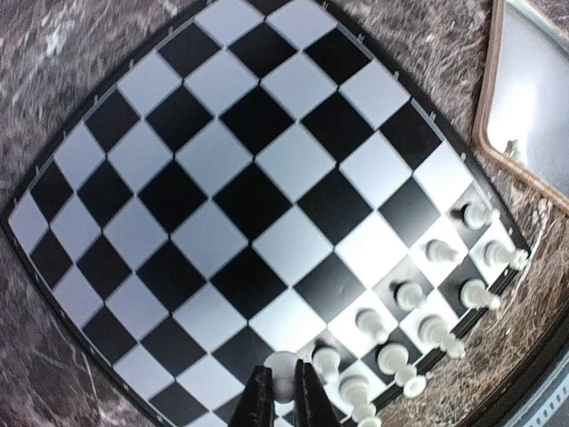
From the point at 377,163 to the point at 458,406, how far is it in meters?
0.21

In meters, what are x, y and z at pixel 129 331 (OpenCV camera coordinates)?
(-0.091, 0.072, 0.163)

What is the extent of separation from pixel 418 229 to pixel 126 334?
187mm

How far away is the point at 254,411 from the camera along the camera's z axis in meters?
0.06

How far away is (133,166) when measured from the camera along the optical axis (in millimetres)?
161

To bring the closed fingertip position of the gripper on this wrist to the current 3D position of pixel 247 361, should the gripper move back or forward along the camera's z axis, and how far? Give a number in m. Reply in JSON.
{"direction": "forward", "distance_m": 0.072}

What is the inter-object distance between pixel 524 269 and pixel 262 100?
22.9 centimetres

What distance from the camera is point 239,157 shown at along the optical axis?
0.16 meters

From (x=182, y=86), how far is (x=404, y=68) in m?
0.13

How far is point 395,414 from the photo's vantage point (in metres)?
0.18

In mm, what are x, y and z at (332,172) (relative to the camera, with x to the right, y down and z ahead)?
(30, -23, 162)

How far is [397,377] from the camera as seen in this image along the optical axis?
13.9 cm

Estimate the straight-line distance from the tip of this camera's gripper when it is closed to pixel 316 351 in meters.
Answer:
0.08

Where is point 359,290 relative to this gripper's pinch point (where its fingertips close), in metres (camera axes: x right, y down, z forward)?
(0.044, -0.012, 0.071)

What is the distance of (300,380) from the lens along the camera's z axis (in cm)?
7.9

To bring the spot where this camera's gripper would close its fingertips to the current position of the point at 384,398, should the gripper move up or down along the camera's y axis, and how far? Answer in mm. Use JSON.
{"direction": "down", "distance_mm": 66}

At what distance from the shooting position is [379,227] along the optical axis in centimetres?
16.3

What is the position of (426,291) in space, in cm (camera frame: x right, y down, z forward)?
(8.9, 4.6, 16.4)

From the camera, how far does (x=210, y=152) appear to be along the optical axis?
0.16m

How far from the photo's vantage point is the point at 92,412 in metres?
0.18

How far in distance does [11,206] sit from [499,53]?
372 millimetres

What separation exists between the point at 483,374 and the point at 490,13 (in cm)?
30.1
